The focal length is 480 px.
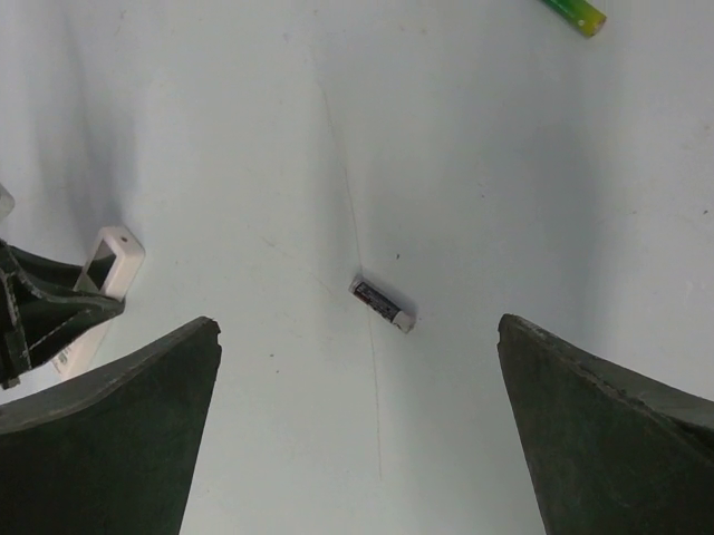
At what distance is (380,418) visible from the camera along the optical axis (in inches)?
11.17

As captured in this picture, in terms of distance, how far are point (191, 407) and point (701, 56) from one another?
9.11 inches

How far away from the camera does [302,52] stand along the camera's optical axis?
0.29 meters

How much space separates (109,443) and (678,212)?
22.3 cm

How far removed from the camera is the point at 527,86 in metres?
0.23

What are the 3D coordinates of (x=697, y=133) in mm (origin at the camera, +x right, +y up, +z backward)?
(141, 56, -196)

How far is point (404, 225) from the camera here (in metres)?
0.27

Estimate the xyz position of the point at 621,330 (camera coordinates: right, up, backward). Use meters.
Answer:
(0.121, -0.029, -0.217)

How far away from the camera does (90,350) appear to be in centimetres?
41.3

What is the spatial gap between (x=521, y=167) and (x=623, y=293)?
75mm

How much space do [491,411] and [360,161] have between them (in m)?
0.15

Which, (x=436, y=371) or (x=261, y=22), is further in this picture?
(x=261, y=22)

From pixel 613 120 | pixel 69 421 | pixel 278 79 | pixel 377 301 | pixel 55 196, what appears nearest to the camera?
pixel 69 421

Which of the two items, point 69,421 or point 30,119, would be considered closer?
point 69,421

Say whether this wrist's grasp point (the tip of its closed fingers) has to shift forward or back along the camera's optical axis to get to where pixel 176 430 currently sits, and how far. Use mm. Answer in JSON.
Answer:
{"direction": "back", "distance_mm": 35}

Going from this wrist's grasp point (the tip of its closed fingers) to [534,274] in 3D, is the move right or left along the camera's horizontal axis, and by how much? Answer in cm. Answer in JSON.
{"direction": "right", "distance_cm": 8.6}

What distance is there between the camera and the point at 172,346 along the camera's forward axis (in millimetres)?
114

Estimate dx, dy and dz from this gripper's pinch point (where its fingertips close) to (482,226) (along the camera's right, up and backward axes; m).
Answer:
(0.064, 0.038, -0.094)

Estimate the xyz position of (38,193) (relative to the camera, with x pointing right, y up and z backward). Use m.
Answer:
(-0.292, 0.068, -0.438)

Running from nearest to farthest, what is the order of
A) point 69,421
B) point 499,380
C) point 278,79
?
point 69,421 < point 499,380 < point 278,79

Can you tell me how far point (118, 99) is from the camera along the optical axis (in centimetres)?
37.2

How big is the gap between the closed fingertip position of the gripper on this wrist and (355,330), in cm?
13.9

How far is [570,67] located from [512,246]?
0.09m

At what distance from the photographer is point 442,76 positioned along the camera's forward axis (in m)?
0.25

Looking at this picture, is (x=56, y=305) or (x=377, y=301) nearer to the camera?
(x=377, y=301)

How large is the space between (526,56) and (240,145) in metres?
0.18

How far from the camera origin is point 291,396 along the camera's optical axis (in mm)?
315
